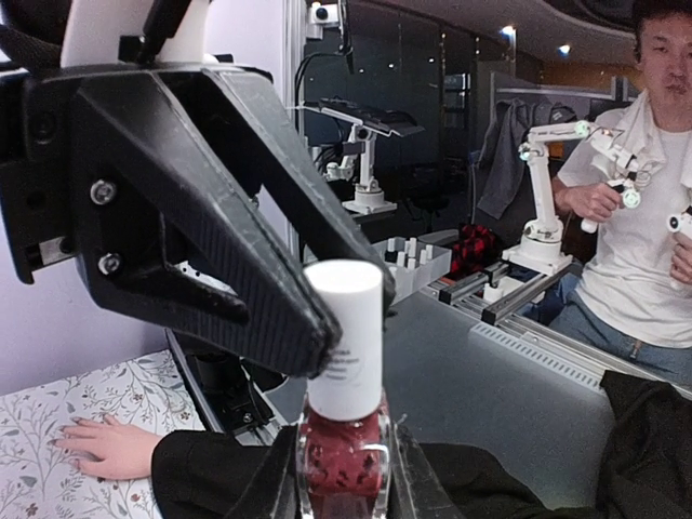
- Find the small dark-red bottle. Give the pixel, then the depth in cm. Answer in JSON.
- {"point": [344, 464], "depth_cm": 6.7}
